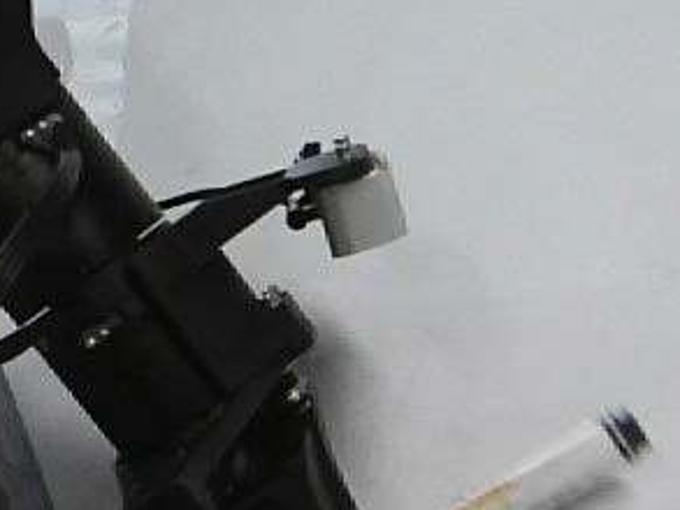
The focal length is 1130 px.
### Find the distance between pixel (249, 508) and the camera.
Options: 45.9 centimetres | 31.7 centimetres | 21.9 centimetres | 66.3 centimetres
31.7 centimetres

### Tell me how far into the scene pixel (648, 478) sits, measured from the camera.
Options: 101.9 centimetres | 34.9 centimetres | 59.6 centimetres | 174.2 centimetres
34.9 centimetres

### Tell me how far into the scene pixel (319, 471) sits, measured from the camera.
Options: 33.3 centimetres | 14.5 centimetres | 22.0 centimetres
33.3 centimetres

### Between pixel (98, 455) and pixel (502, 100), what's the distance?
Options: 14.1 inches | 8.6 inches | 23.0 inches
8.6 inches

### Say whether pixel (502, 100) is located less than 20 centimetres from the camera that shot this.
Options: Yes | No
No

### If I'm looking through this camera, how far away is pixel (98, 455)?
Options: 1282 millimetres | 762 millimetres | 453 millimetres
453 millimetres

